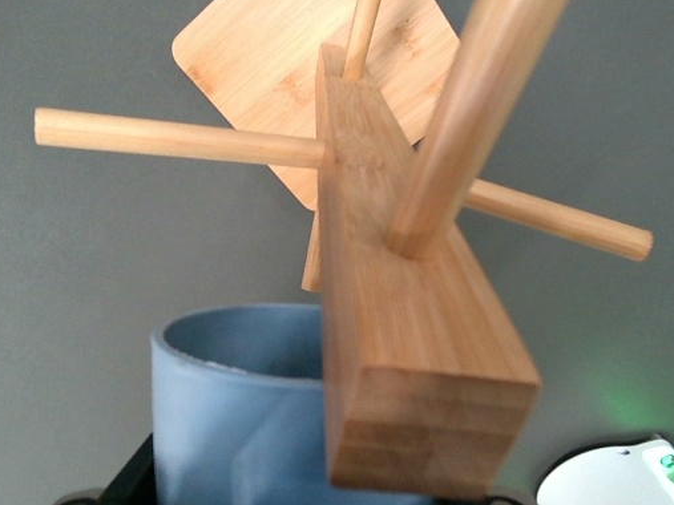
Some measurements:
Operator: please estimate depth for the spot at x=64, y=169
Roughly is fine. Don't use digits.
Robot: thirty-nine centimetres
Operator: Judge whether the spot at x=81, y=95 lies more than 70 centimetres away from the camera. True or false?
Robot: false
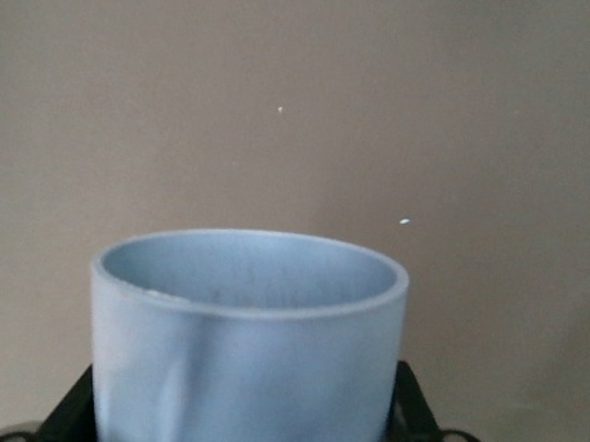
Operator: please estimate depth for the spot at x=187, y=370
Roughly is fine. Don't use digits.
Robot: ten centimetres
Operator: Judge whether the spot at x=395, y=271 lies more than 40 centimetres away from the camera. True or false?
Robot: false
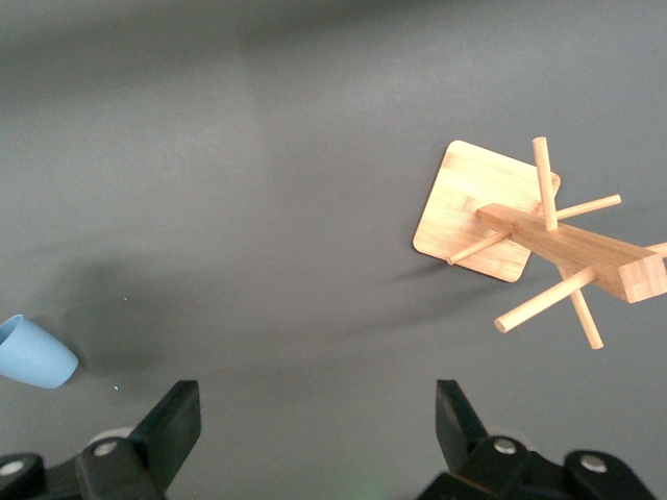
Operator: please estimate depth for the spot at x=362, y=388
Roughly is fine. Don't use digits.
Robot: sixty-three centimetres
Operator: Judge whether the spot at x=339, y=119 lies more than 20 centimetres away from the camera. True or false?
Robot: true
